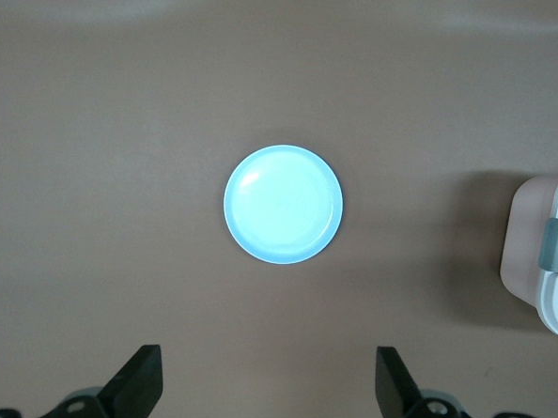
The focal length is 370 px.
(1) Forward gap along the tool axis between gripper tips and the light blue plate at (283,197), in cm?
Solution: 42.6
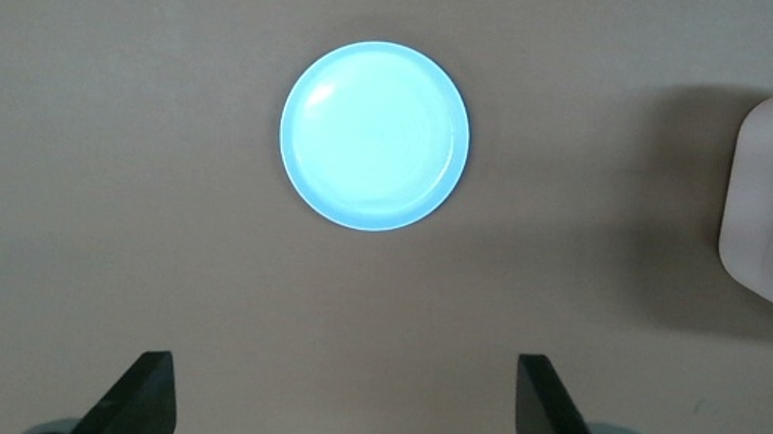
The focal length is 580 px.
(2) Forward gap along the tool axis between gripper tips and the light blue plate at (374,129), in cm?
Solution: 42.8
